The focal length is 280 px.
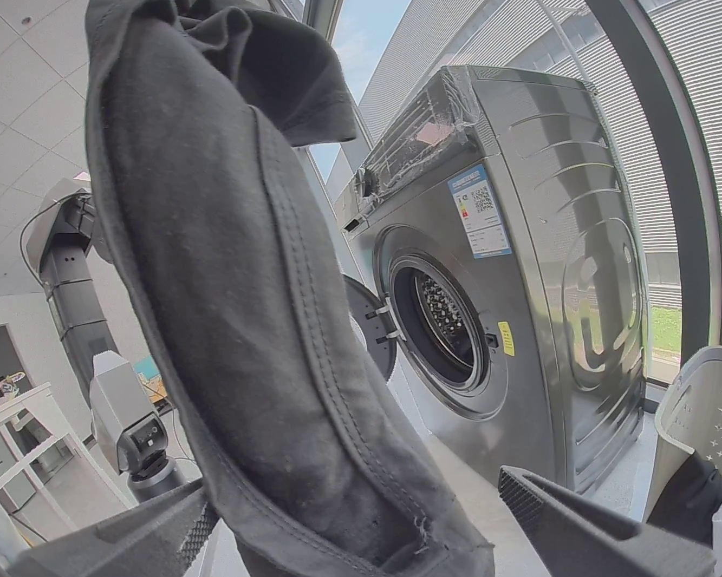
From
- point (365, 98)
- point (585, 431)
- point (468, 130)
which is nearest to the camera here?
point (468, 130)

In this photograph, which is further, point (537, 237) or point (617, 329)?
point (617, 329)

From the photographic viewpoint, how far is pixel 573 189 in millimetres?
342

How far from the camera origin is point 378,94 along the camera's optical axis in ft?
4.649

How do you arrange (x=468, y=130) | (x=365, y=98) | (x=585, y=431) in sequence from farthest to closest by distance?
1. (x=365, y=98)
2. (x=585, y=431)
3. (x=468, y=130)

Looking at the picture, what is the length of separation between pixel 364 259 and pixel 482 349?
1.444 ft

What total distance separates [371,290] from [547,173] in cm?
59.4

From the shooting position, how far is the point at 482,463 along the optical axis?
57.4 centimetres

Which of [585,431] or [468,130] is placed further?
[585,431]

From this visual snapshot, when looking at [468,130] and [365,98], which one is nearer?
[468,130]

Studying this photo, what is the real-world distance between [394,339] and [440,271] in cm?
35.6

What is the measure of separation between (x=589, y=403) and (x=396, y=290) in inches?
19.35

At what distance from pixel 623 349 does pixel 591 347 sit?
151 millimetres

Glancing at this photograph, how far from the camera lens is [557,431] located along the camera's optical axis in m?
0.336

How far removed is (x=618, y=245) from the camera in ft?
1.304

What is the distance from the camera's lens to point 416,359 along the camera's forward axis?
2.473 ft

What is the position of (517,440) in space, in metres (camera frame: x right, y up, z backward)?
(0.286, -0.267, -0.417)

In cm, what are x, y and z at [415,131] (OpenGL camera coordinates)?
(7.3, 21.8, -36.3)

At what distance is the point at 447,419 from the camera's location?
0.690 m

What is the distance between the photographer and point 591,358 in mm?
359

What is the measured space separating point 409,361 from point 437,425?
22.6 centimetres

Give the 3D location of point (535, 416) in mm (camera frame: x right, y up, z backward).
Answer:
(271, -190, -358)

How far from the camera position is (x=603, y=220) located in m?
0.379
